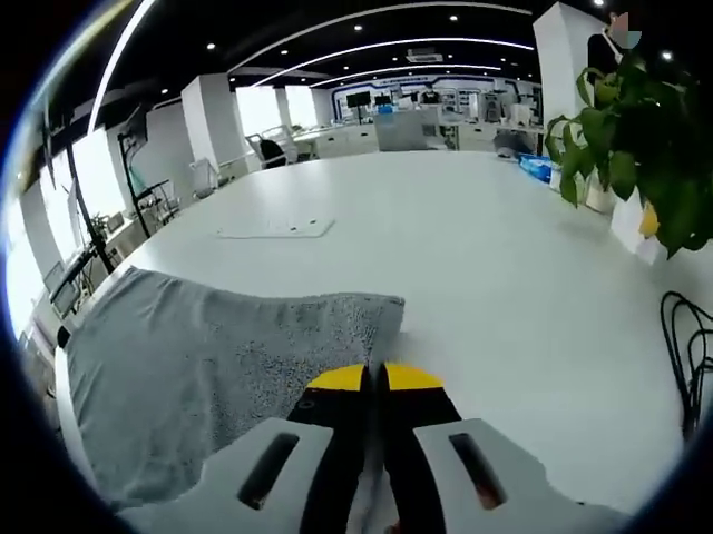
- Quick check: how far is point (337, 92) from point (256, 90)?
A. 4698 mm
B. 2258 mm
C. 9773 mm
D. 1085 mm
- B
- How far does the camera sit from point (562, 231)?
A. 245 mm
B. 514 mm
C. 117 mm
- A
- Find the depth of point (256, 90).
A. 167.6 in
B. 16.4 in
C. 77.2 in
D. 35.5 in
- A
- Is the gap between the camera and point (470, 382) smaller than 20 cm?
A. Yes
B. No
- A
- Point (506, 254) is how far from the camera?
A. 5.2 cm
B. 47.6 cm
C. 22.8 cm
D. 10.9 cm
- C
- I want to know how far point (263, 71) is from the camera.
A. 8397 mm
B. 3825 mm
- B
